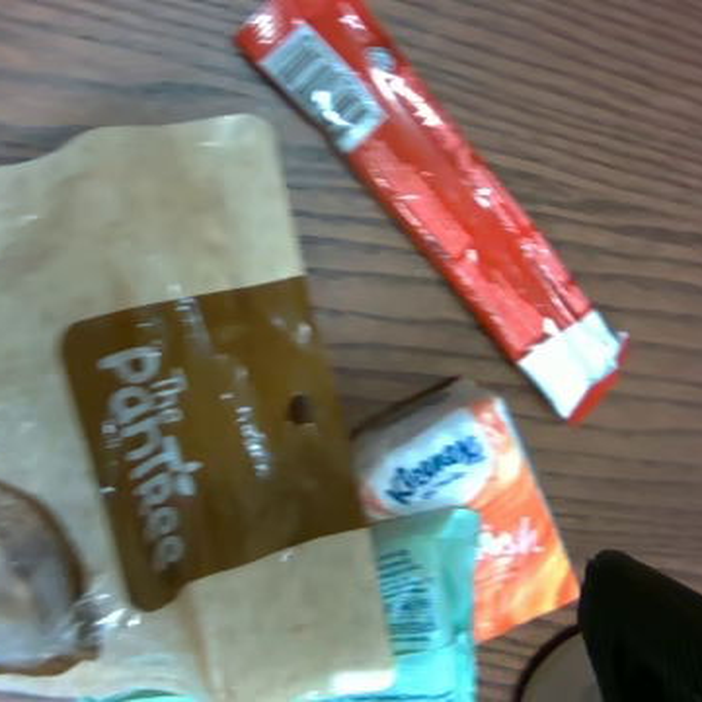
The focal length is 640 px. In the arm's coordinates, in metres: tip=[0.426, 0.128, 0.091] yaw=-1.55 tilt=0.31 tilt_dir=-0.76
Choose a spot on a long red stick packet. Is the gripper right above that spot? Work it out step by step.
Long red stick packet: pixel (314, 41)
Where the gripper would land: (224, 435)
Gap right in the image ≈ 0.028 m
Gap up in the image ≈ 0.097 m
Image right, in the arm's axes = (cos(yaw), sin(yaw)) = (cos(-1.55), sin(-1.55)) = (0.021, -1.000)
Image up, in the arm's axes = (-sin(yaw), cos(yaw)) = (1.000, 0.021)
Move = gap right * image right + gap up * image up = 0.028 * (0.021, -1.000) + 0.097 * (1.000, 0.021) = (0.098, -0.026) m
Goal = tip + move = (0.426, 0.128) + (0.098, -0.026) = (0.524, 0.102) m
Length of the move = sqrt(0.098^2 + (-0.026)^2) = 0.101 m
Lined up (within 0.02 m)? 0.101 >= 0.02, so no
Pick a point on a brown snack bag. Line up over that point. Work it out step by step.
Brown snack bag: pixel (112, 373)
Where the gripper would land: (224, 435)
Gap right in the image ≈ -0.027 m
Gap up in the image ≈ 0.017 m
Image right, in the arm's axes = (cos(yaw), sin(yaw)) = (cos(-1.55), sin(-1.55)) = (0.021, -1.000)
Image up, in the arm's axes = (-sin(yaw), cos(yaw)) = (1.000, 0.021)
Move = gap right * image right + gap up * image up = -0.027 * (0.021, -1.000) + 0.017 * (1.000, 0.021) = (0.016, 0.027) m
Goal = tip + move = (0.426, 0.128) + (0.016, 0.027) = (0.442, 0.155) m
Length of the move = sqrt(0.016^2 + 0.027^2) = 0.031 m
Lined up before moving (within 0.02 m)? 0.031 >= 0.02, so no
